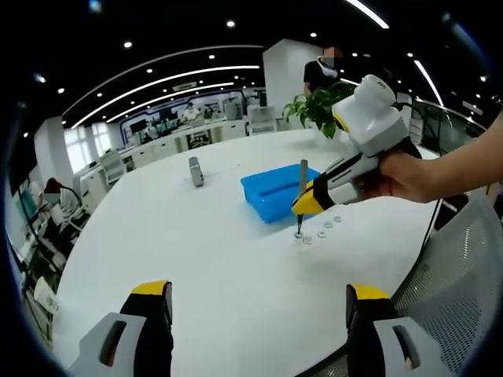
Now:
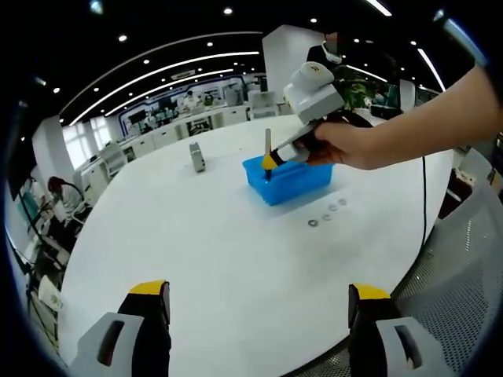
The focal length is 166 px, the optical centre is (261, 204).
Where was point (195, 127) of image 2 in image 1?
[194, 140]
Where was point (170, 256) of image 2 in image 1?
[168, 269]
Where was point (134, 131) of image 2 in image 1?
[134, 140]
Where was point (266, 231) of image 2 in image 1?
[262, 247]
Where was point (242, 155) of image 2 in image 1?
[240, 171]
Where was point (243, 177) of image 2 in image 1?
[240, 194]
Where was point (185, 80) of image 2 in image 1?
[186, 92]
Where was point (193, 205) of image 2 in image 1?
[191, 220]
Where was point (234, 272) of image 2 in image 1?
[231, 287]
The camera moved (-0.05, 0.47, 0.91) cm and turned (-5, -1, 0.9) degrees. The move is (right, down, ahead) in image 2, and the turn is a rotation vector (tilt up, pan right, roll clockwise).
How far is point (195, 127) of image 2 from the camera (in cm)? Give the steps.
Match in image 1: (194, 140)
Lens distortion: too large to triangulate
Estimated depth ≈ 449.1 cm
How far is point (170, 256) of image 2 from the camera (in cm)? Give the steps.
Match in image 1: (168, 269)
Lens distortion: too large to triangulate
Estimated depth ≈ 23.7 cm
